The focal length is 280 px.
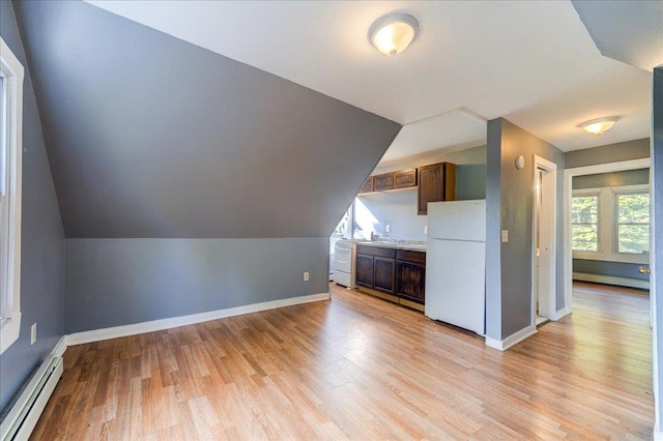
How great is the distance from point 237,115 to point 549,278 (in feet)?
13.6

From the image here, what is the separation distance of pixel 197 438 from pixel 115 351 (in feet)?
5.12

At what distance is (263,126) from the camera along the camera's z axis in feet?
7.88

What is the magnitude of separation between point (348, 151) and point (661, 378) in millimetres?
2735

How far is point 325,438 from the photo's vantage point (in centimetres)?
157

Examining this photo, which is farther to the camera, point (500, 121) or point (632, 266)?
point (632, 266)

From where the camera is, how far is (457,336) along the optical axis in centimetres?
300

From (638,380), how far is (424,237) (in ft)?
8.96

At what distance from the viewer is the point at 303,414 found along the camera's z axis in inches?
69.1

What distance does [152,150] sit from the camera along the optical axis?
225cm

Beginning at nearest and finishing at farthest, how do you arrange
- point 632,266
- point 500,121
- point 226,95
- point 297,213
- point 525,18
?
point 525,18 → point 226,95 → point 500,121 → point 297,213 → point 632,266

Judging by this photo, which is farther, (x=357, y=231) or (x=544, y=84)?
(x=357, y=231)

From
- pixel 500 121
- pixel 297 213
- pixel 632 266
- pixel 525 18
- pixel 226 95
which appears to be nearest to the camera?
pixel 525 18

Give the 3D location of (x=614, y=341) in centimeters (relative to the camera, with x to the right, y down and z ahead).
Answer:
(297, 127, 295)

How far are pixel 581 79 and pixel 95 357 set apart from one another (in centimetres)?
445

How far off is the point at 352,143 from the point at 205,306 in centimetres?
256

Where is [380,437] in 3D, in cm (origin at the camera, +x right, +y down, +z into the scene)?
(28, 122, 158)

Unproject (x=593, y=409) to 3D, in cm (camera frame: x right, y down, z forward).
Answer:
(173, 125, 186)

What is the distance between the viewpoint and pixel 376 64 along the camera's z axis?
6.24 ft

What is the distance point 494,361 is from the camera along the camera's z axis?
2.49 m

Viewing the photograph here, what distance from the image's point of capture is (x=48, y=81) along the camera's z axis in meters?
1.70

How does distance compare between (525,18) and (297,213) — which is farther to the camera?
(297,213)

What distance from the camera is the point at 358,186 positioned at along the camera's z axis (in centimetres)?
367
